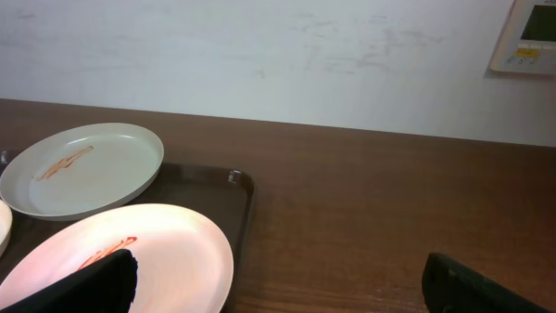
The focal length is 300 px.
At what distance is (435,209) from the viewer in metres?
0.40

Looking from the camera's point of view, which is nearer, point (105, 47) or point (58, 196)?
point (58, 196)

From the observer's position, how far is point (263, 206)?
38.3 centimetres

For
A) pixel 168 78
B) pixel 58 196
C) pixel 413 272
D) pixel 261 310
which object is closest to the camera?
pixel 261 310

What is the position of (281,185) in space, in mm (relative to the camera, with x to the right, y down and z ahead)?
(4, 41, 426)

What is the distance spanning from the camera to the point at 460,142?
1.942 feet

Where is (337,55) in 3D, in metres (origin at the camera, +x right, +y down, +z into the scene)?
(0.111, -0.188, 0.558)

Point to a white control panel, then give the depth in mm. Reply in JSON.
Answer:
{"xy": [537, 32], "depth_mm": 502}

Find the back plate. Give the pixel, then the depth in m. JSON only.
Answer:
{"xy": [82, 167], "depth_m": 0.416}

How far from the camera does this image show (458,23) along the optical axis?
51.4 cm

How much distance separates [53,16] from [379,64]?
2.046 feet

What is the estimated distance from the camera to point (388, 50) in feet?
1.79

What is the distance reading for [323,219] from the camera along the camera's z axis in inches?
14.49

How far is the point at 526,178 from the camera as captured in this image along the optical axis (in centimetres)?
48.4

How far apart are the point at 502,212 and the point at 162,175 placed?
0.47m

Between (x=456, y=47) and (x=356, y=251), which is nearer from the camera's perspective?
(x=356, y=251)

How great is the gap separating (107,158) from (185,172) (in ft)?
0.39

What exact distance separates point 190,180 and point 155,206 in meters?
0.09

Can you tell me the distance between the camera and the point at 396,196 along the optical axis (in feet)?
1.38
